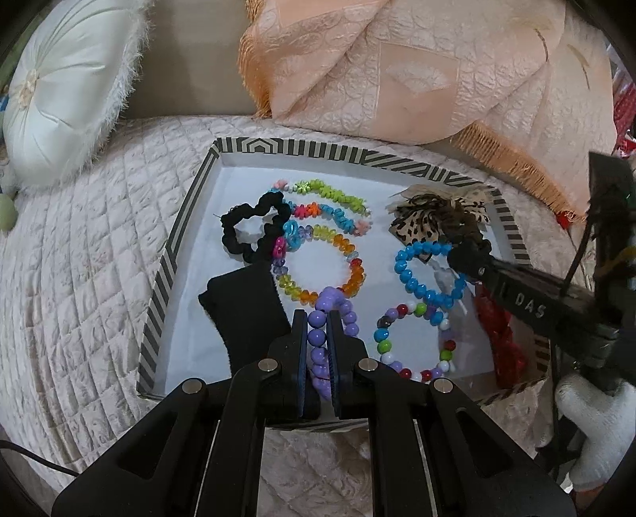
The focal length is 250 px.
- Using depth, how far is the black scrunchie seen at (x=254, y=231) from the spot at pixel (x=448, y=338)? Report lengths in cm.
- 19.9cm
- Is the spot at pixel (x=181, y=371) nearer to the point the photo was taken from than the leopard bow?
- yep
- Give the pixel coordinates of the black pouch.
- (x=247, y=314)
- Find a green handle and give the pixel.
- not in view
